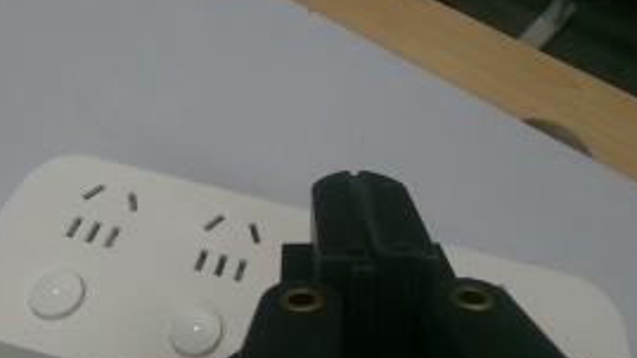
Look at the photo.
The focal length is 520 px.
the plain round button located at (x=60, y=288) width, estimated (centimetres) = 1.5
